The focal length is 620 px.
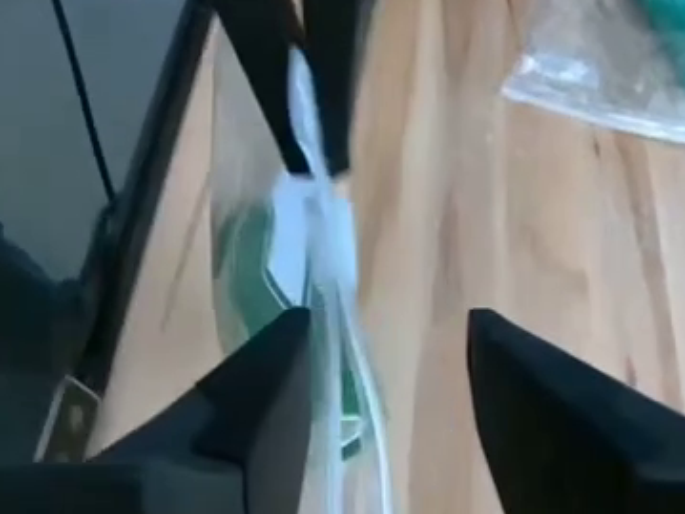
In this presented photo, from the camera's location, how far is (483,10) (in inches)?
16.11

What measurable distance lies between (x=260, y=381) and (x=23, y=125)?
4.313 ft

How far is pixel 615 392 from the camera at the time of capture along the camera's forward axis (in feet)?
0.24

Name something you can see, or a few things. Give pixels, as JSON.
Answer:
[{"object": "green bandage", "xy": [254, 264]}, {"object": "bag", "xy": [323, 245]}]

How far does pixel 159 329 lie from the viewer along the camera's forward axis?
0.971 ft

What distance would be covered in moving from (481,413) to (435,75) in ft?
1.04

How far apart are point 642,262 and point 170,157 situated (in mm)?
265

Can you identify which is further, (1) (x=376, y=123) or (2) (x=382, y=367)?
(1) (x=376, y=123)

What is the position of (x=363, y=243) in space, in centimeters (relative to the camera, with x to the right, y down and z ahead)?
(1.1, -0.7, 32.7)

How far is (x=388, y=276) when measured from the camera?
12.61 inches

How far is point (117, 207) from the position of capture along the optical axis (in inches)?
12.64

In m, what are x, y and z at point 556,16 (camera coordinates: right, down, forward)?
(0.142, -0.160, 0.404)

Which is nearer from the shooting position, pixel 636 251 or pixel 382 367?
pixel 382 367

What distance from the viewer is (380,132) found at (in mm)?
358

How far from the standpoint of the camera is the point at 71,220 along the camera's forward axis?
3.677 feet

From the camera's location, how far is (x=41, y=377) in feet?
0.75

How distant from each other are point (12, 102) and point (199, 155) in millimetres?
1091

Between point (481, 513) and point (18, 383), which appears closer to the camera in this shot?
point (18, 383)
